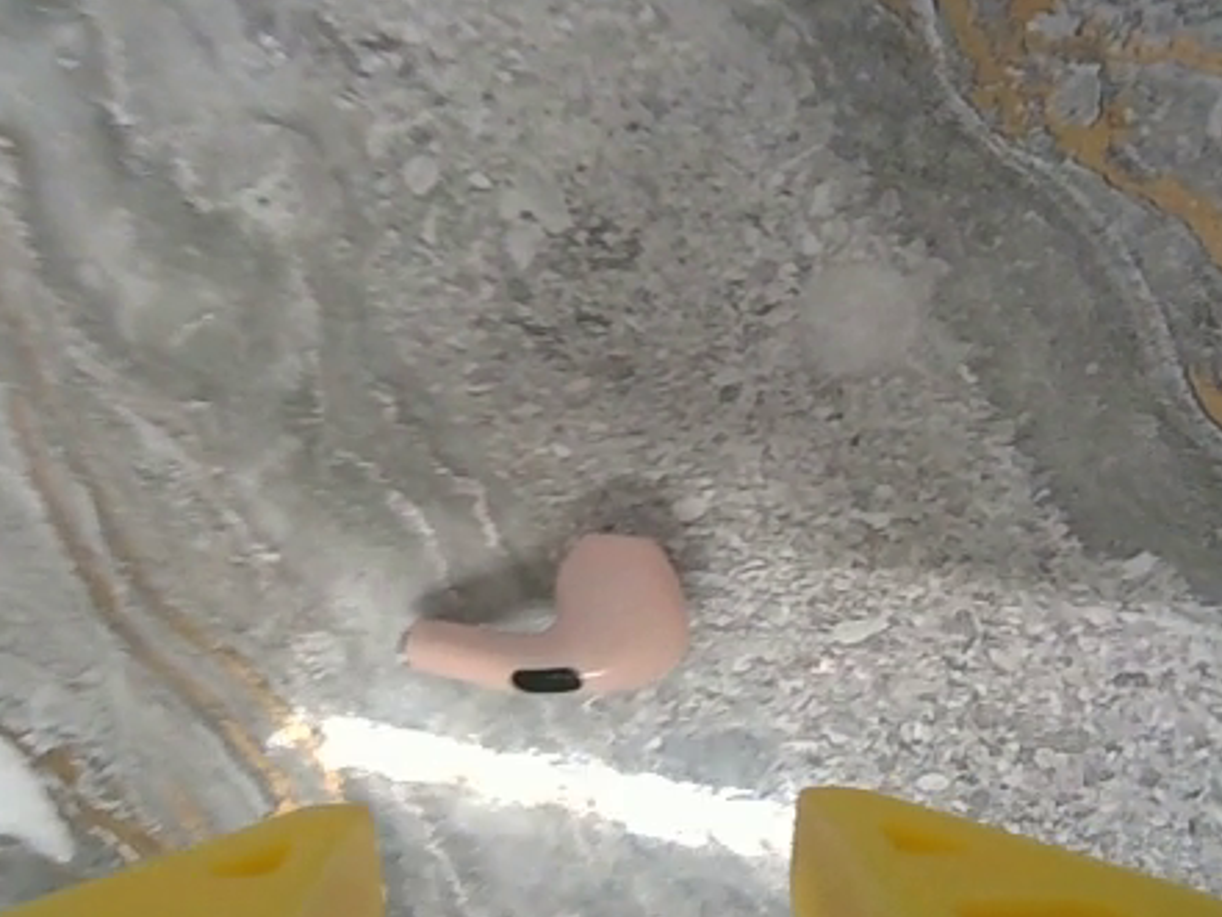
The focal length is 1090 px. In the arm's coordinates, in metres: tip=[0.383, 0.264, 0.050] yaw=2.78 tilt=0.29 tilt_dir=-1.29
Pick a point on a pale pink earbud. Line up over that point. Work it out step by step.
Pale pink earbud: pixel (619, 630)
Going straight down, the gripper lands at: (625, 705)
Gap right in the image ≈ 0.000 m
Gap up in the image ≈ 0.009 m
Image right, in the arm's axes = (cos(yaw), sin(yaw)) = (cos(2.78), sin(2.78)) = (-0.935, 0.354)
Image up, in the arm's axes = (-sin(yaw), cos(yaw)) = (-0.354, -0.935)
Move = gap right × image right + gap up × image up = 0.000 × (-0.935, 0.354) + 0.009 × (-0.354, -0.935) = (-0.003, -0.008) m
New position = tip + move = (0.383, 0.264) + (-0.003, -0.008) = (0.380, 0.256) m
Distance to move = √((-0.003)² + (-0.008)²) = 0.009 m
Lined up to begin with (within 0.02 m)? 0.009 < 0.02, so yes
